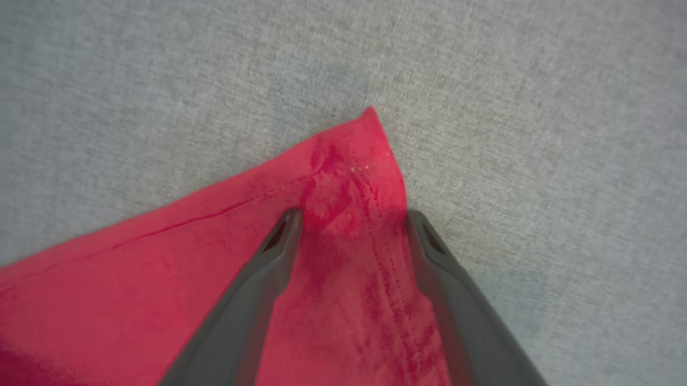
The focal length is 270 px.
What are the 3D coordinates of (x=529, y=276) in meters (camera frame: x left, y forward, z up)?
(-0.073, 0.102, -0.034)

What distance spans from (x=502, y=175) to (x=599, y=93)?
45 millimetres

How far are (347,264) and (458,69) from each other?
0.259 ft

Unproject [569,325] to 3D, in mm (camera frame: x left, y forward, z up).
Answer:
(-96, 107, -57)

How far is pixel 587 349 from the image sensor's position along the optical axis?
0.110m

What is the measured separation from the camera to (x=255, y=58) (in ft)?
0.276

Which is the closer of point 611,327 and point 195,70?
point 195,70

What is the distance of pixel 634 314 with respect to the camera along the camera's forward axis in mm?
107

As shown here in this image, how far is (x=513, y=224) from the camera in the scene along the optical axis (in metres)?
0.097

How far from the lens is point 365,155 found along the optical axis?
87 millimetres

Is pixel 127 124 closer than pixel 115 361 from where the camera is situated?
Yes

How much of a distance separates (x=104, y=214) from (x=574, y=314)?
0.186 metres

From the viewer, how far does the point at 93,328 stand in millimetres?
105

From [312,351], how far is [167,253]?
7.0 cm

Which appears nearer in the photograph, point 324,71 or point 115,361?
point 324,71

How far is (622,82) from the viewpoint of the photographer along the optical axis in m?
0.089

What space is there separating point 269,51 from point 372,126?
0.041m

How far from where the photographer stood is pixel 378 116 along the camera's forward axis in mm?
88

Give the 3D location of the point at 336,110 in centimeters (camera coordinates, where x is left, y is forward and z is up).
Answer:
(0.2, 8.7, 2.7)

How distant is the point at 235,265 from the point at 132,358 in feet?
0.215

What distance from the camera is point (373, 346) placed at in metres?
0.108
